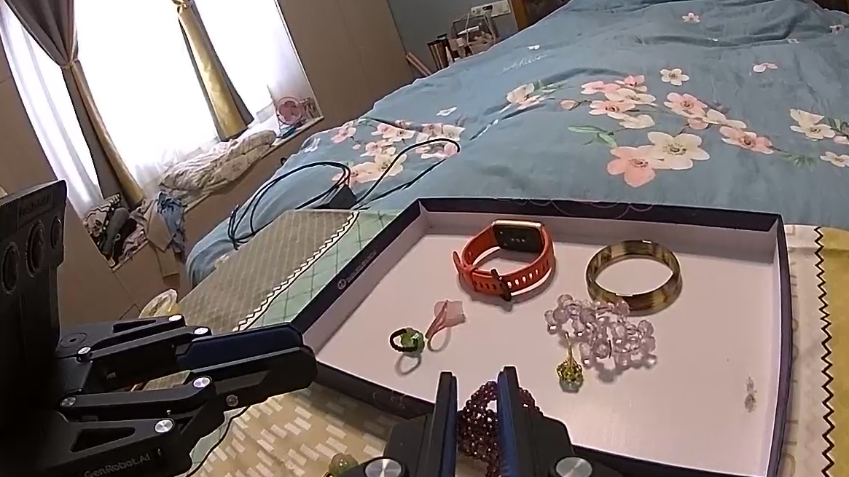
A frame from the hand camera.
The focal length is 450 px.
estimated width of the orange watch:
67 mm
